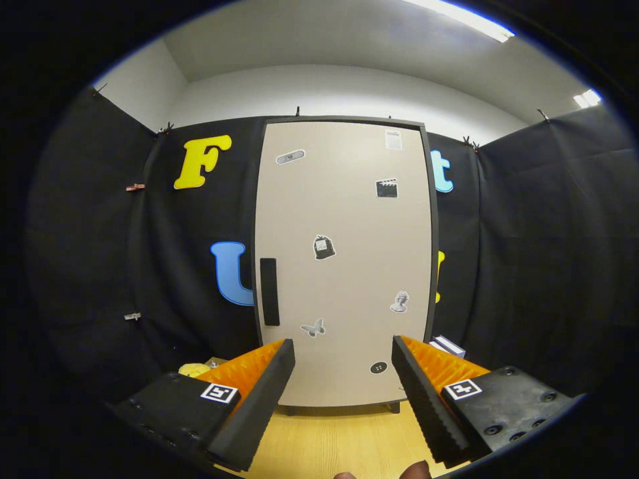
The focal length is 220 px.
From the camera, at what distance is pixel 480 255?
3.219ft

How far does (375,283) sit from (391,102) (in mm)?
1372

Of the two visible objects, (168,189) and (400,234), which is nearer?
(400,234)

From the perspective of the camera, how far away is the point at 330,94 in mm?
1072

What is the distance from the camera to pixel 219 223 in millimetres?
868

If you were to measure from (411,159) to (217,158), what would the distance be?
0.89 m

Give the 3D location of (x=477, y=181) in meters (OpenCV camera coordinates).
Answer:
(0.962, -0.432, 1.048)

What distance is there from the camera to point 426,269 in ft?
1.31

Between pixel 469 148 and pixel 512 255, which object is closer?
pixel 512 255

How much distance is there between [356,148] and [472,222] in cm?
99.0

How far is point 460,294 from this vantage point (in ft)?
3.14

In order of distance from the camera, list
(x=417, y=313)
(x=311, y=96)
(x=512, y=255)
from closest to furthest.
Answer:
1. (x=417, y=313)
2. (x=512, y=255)
3. (x=311, y=96)

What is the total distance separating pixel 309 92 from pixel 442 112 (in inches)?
36.55

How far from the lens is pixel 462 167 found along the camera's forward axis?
41.38 inches

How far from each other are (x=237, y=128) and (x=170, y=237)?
700 millimetres

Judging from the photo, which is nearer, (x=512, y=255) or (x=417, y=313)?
(x=417, y=313)

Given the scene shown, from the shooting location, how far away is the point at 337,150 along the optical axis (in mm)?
414

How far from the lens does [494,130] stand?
1090 millimetres

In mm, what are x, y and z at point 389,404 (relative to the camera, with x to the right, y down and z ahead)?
(209, 619, 487)

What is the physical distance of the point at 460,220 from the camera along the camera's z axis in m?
1.01

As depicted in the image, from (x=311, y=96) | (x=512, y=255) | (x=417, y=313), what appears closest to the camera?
(x=417, y=313)

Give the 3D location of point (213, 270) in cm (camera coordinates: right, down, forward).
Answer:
(-45.2, 14.4, 84.0)

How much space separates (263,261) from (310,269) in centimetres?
8.9
